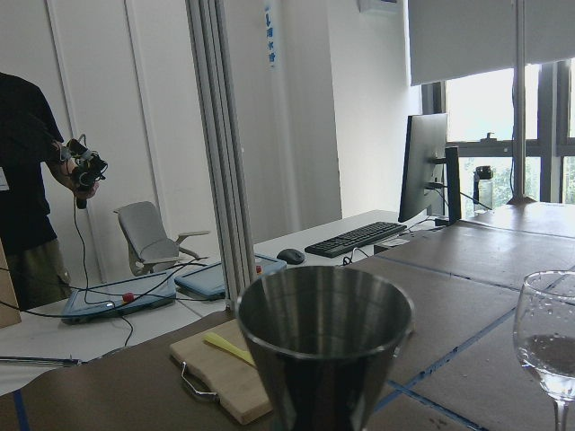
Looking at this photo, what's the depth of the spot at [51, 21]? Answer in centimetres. ~224.7 cm
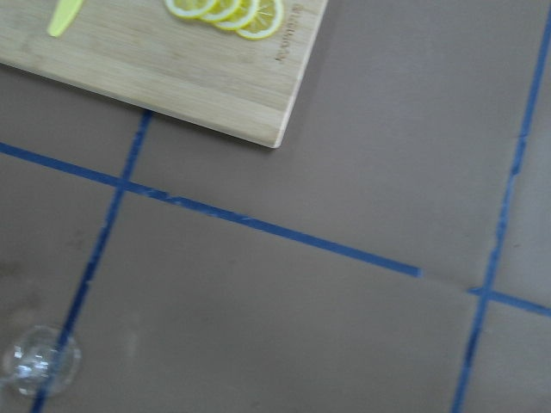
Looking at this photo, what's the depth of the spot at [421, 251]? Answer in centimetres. ~41.8 cm
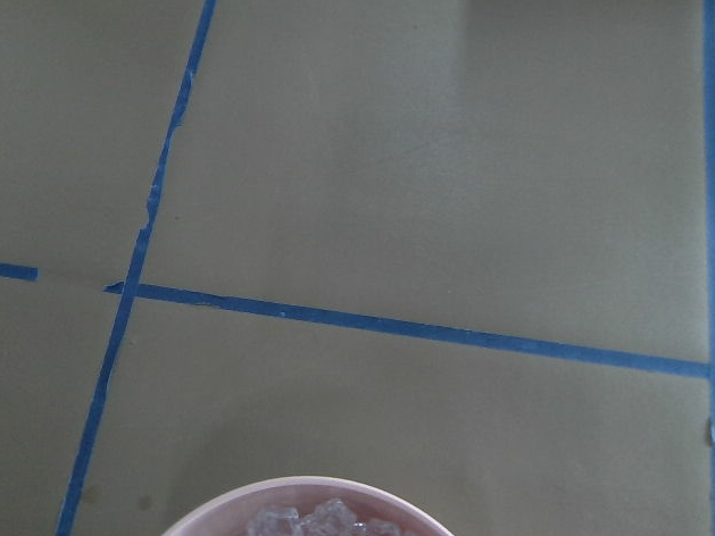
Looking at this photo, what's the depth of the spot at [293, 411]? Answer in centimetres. ~34.7 cm
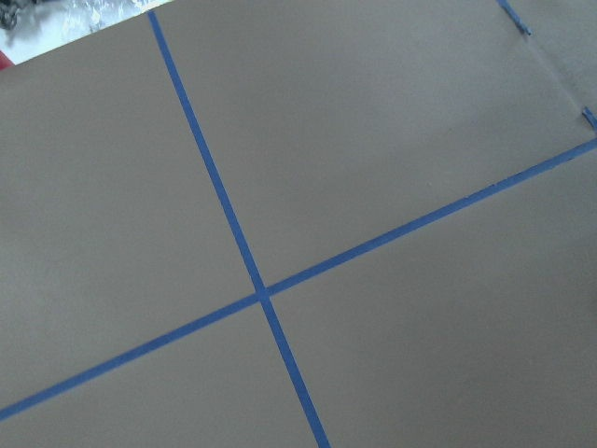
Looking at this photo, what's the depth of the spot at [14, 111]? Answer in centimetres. ~52.9 cm
